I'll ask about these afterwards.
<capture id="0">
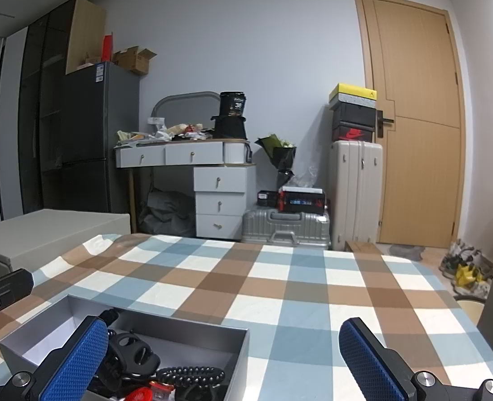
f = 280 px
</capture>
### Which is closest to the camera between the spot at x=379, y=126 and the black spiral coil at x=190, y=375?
The black spiral coil at x=190, y=375

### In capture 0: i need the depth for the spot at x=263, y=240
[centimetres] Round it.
~146 cm

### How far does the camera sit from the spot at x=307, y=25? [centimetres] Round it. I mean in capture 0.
~187 cm

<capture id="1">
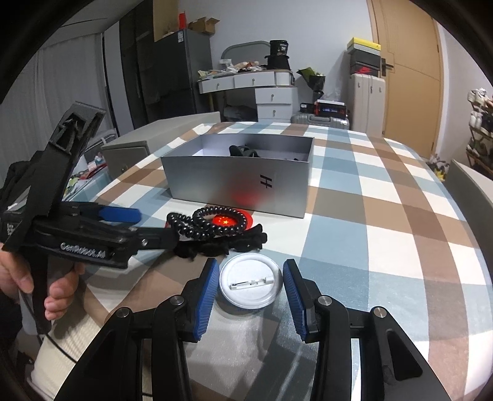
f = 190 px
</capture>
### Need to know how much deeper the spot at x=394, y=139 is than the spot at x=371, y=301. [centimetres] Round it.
~146 cm

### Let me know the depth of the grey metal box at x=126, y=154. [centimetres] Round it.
~50 cm

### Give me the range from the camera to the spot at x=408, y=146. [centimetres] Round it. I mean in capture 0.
~188 cm

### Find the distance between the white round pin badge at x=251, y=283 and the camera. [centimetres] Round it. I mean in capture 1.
~12 cm

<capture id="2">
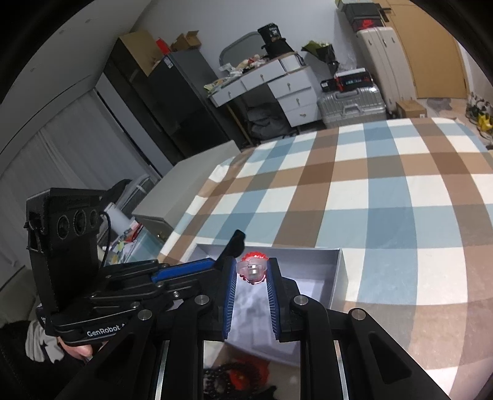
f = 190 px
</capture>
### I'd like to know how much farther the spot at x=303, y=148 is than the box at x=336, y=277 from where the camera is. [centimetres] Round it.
~30 cm

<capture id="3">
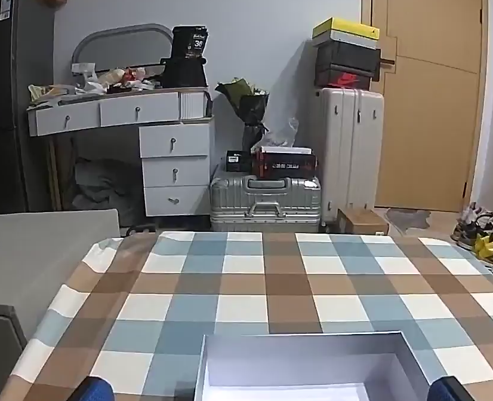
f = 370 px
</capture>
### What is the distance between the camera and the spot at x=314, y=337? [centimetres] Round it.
~30 cm

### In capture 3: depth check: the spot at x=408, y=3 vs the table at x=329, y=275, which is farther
The spot at x=408, y=3

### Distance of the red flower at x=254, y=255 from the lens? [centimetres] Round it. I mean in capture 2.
~13 cm

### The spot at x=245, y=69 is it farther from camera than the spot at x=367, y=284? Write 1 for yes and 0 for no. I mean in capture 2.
1

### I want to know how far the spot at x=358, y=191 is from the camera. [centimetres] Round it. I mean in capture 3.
~176 cm

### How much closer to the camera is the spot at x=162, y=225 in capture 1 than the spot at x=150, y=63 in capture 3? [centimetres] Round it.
176 cm

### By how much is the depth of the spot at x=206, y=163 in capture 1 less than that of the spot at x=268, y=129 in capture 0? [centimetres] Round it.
186 cm

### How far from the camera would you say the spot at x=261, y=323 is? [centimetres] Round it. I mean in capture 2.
~18 cm

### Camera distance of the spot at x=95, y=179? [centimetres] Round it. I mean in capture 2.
~239 cm

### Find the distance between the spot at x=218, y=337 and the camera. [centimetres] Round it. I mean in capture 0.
~19 cm

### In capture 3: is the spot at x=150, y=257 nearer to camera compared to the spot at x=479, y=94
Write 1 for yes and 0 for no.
1

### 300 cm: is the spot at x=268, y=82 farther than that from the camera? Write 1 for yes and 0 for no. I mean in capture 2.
0

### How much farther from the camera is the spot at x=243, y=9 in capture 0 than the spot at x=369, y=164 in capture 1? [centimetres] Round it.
163 cm

